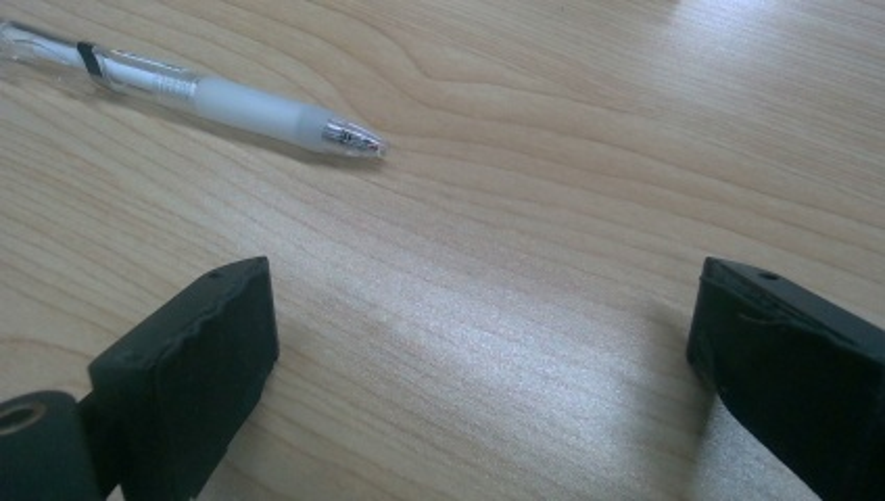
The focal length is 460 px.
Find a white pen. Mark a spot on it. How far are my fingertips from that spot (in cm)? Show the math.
Where the fingertips would meet: at (477, 276), depth ≈ 11.2 cm
White pen: at (213, 99), depth ≈ 12.2 cm
Ahead = object depth - fingertip depth = 12.2 - 11.2 = 1.0 cm
Right of the fingertips ≈ -7.1 cm
Down from the fingertips ≈ -4.7 cm
Straight-line distance = √(ahead² + right² + down²) = √(1.0² + (-7.1)² + (-4.7)²) = 8.6 cm
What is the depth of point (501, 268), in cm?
11.0
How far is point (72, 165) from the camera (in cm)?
12.4
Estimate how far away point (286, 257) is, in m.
0.11
